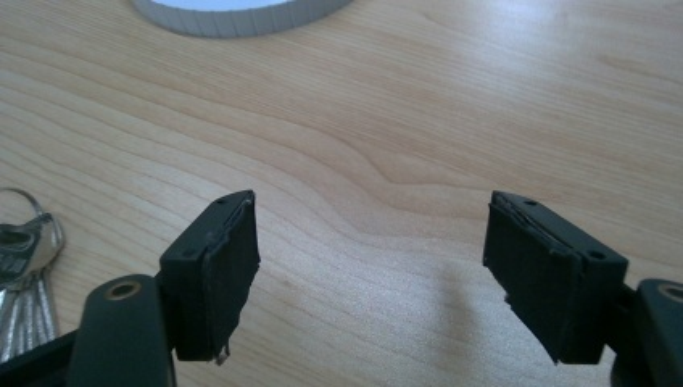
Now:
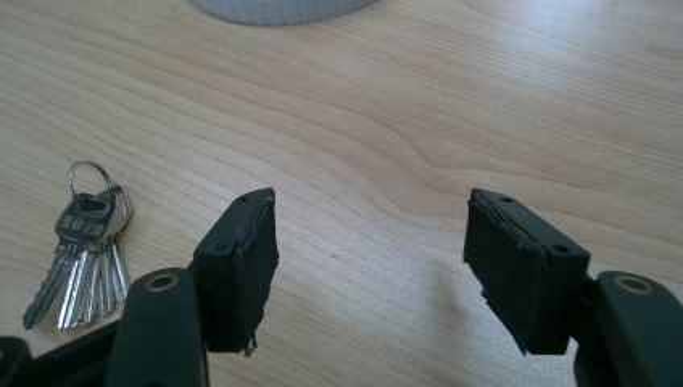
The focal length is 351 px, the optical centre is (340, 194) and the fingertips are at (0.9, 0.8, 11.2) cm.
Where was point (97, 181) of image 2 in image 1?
[25, 208]
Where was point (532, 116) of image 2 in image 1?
[490, 128]
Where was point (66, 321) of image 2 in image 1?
out of view
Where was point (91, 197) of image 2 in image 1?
[13, 228]
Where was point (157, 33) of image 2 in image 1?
[100, 45]
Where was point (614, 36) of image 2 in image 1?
[566, 46]
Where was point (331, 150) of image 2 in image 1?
[283, 168]
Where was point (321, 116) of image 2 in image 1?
[274, 132]
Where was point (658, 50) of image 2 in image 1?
[607, 61]
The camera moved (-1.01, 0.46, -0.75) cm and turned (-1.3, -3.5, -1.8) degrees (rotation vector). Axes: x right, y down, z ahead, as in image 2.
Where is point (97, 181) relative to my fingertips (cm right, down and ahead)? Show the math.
In image 1: (25, 208)
Lens distortion: small
With the camera's turn undone = (25, 208) rotated by (1.3, 3.5, 1.8) degrees = (62, 190)
Shift in x = 62 − 97 = -35 px
Pixels from centre = 62 − 340 = -278 px
Depth = (focal length × move right − pixels from centre × move ahead) ÷ shift = (351 × (-1.01) − (-278) × (-0.75)) ÷ (-35) = (-354.51 − 208.5) ÷ (-35) = -563.01 ÷ (-35) = 16.1 cm
Right of the camera ≈ -11.3 cm
Down from the camera ≈ -0.6 cm
Offset = (right, down, depth) − fingertips = (-11.3, -0.6, 16.1) − (0.9, 0.8, 11.2) = (-12.2, -1.4, 4.9) cm
Would closing now pinch that exact spot? no
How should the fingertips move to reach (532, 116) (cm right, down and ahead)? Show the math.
In image 1: (490, 128)
Lens distortion: small, but the parallax is too slight for a reliable depth
Estimated depth ≈ 15.6 cm
Right of the camera = (x − centre x) × depth ÷ focal length = (532 − 340) × 15.6 ÷ 351 = 8.5 cm
Down from the camera = (y − centre y) × depth ÷ focal length = (116 − 194) × 15.6 ÷ 351 = -3.5 cm
Offset = (right, down, depth) − fingertips = (8.5, -3.5, 15.6) − (0.9, 0.8, 11.2) = (7.6, -4.3, 4.4) cm
Would closing now pinch that exact spot? no
